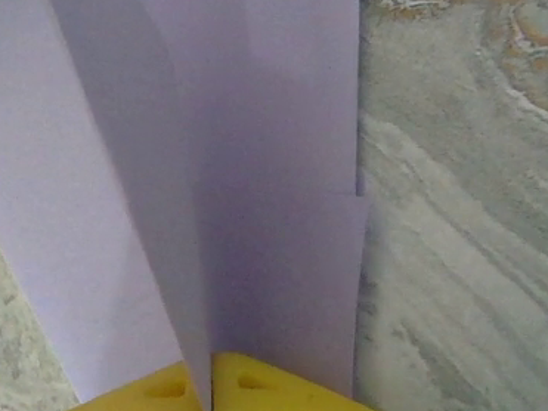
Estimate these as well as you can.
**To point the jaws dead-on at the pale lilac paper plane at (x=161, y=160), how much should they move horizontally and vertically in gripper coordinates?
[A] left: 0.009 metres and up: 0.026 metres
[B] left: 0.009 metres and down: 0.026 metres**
[A]

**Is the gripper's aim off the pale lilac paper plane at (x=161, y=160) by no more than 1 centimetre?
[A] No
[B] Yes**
[A]

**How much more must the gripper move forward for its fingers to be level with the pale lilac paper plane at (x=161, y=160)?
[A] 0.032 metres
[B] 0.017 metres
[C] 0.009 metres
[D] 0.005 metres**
[A]

